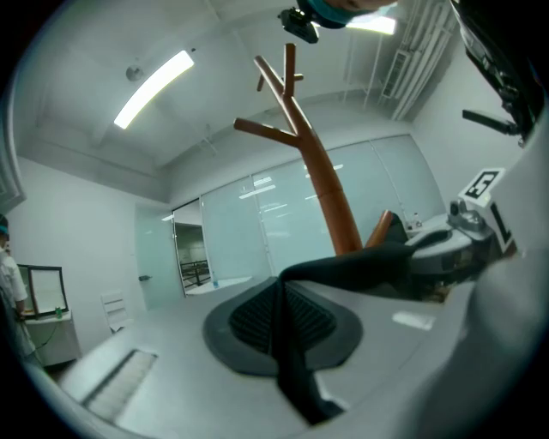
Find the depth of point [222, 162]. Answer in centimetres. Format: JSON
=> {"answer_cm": 226.2}
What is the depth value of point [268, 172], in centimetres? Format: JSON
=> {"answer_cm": 208.0}
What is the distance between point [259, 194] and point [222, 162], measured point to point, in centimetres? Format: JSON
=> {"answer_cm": 103.3}
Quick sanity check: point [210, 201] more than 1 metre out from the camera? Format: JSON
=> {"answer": true}
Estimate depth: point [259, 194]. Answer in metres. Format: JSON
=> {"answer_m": 2.067}
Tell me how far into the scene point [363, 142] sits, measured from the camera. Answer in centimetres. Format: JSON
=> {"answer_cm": 180.2}
